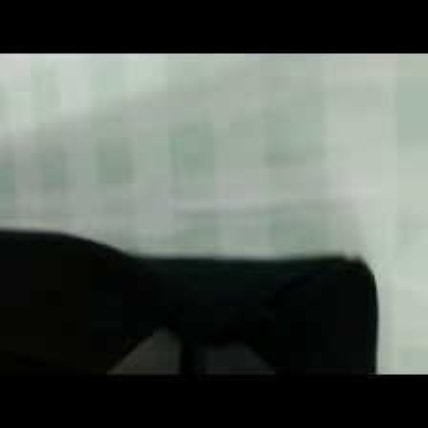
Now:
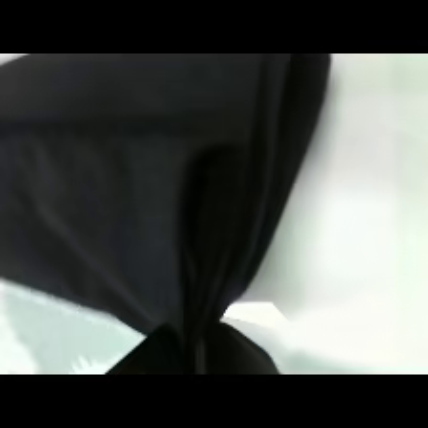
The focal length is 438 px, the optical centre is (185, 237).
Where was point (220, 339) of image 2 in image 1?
on the gripper
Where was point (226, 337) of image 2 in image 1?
on the gripper
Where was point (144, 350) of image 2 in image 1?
on the gripper
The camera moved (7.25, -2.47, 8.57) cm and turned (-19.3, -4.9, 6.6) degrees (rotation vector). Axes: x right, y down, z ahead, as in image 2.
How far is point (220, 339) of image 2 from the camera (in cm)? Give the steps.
Same point in image 1: it moves with the camera, so can't triangulate
Depth by eye ≈ 15.9 cm
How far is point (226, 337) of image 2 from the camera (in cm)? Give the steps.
Same point in image 1: it moves with the camera, so can't triangulate
Depth by eye ≈ 16.0 cm
